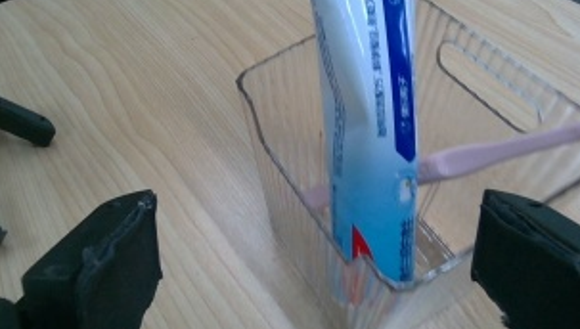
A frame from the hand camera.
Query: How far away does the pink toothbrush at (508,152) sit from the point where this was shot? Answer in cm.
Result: I'd estimate 16.8 centimetres.
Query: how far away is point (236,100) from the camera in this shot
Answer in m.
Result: Depth: 0.318 metres.
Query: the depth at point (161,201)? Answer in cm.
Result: 26.5 centimetres.
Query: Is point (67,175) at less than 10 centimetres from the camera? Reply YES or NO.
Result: NO.
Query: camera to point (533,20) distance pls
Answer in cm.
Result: It's roughly 36.6 centimetres from the lens.
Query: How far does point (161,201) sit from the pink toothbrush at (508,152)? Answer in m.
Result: Roughly 0.197 metres.
